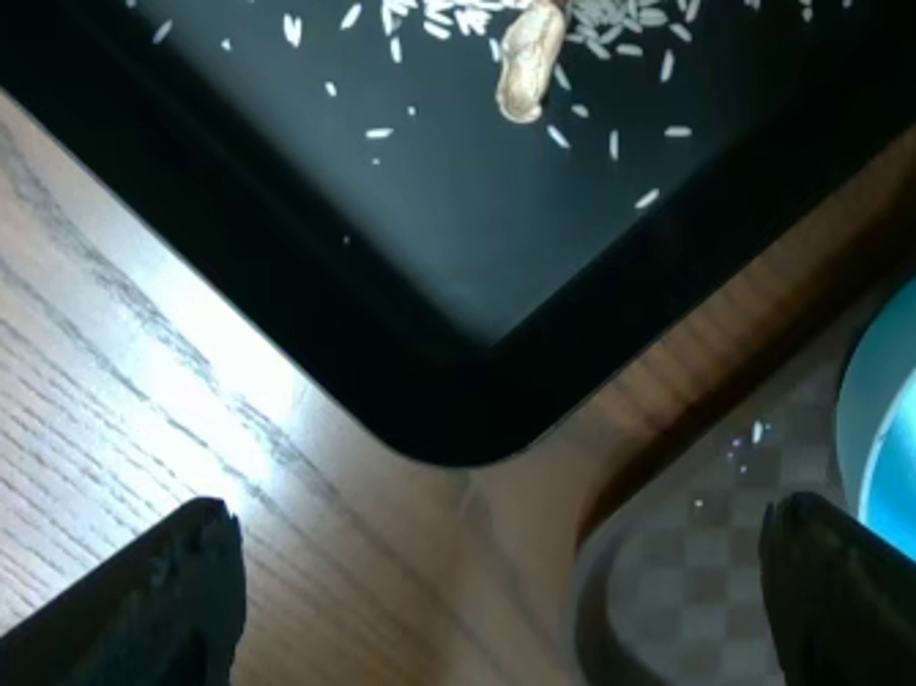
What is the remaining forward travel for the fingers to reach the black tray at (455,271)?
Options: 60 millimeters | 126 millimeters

126 millimeters

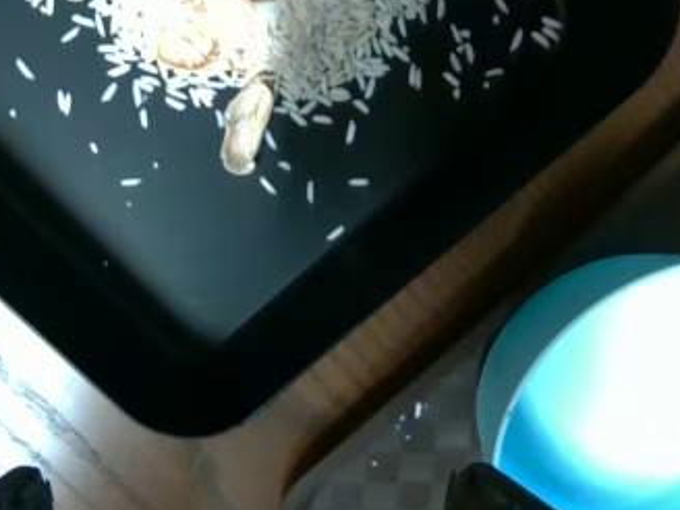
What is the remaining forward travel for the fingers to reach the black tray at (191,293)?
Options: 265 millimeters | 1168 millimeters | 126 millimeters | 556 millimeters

126 millimeters

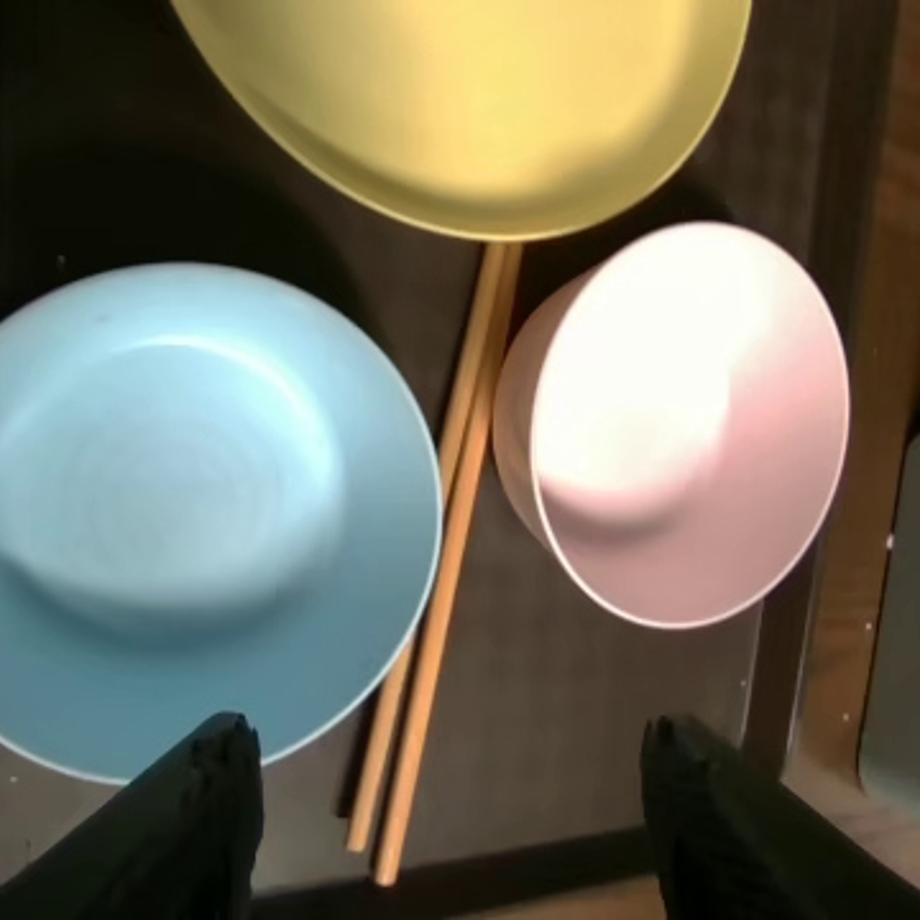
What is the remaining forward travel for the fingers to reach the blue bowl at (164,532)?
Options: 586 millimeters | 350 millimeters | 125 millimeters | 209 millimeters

125 millimeters

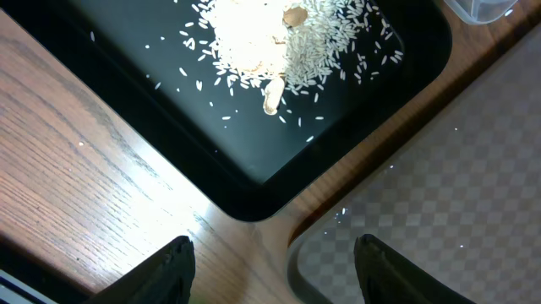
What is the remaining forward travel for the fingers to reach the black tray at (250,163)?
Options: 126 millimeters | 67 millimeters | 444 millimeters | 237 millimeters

126 millimeters

